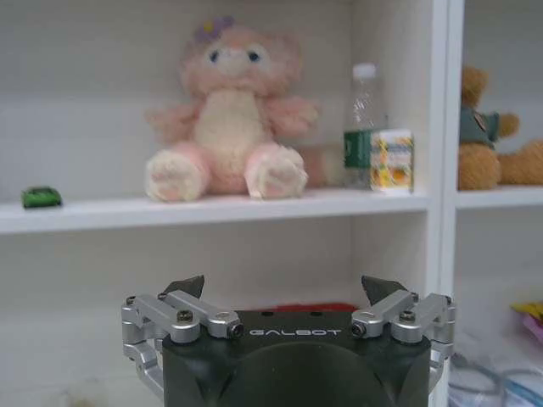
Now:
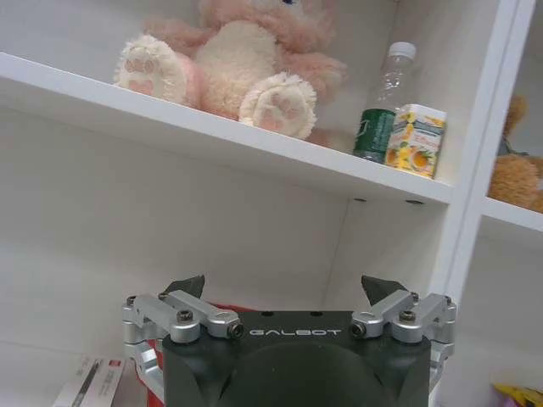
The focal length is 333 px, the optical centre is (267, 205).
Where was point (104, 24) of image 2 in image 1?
[107, 113]
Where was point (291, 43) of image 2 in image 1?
[268, 93]
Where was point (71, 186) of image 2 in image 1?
[127, 252]
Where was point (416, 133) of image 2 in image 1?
[390, 156]
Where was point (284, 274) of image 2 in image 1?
[314, 269]
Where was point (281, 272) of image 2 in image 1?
[311, 268]
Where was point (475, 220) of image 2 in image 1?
[451, 213]
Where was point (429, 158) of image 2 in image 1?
[405, 172]
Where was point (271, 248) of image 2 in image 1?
[298, 252]
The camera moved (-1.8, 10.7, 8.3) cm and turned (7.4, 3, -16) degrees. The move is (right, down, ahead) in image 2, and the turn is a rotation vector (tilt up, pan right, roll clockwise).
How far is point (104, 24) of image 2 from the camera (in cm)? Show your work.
Match in image 1: (107, 113)
Lens distortion: small
With the camera's turn undone = (107, 113) rotated by (-7.4, -3, 16) degrees = (117, 114)
Disparity in y = 114 - 24 = 90 px
Pixels from centre = 114 - 205 = -91 px
Depth = (focal length · move down - pixels from centre · move ahead) / disparity = (333 · 10.7 - (-91) · 8.3) / 90 = (3563.1 - (-755.3)) / 90 = 4318.4 / 90 = 48.0 cm
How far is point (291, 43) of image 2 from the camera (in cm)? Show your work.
Match in image 1: (268, 93)
Lens distortion: small
With the camera's turn undone = (268, 93) rotated by (-7.4, -3, 16) degrees = (275, 141)
Disparity in y = 141 - 43 = 98 px
Pixels from centre = 141 - 205 = -64 px
Depth = (focal length · move down - pixels from centre · move ahead) / disparity = (333 · 10.7 - (-64) · 8.3) / 98 = (3563.1 - (-531.2)) / 98 = 4094.3 / 98 = 41.8 cm
